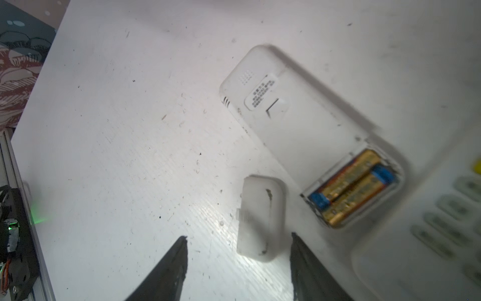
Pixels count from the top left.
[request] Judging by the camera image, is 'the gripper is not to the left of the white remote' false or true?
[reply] false
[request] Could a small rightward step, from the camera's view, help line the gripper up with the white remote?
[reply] yes
